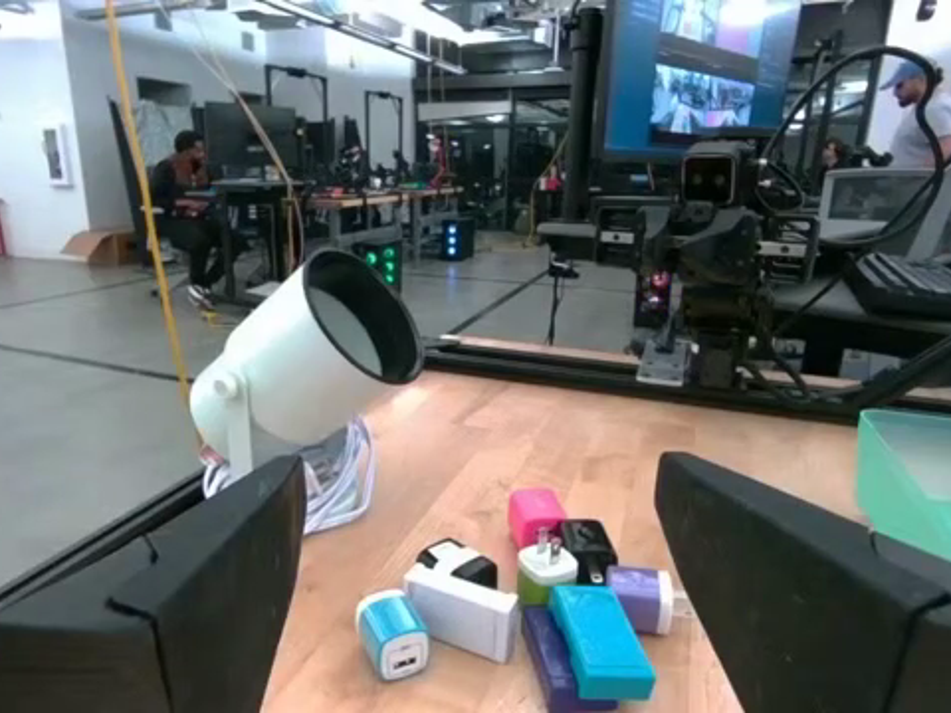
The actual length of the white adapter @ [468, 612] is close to 6.4 centimetres.
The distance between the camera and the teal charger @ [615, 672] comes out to 29.8 centimetres.
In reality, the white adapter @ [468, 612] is 3.7 centimetres wide.
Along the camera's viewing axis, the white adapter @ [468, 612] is 34.3 centimetres out.
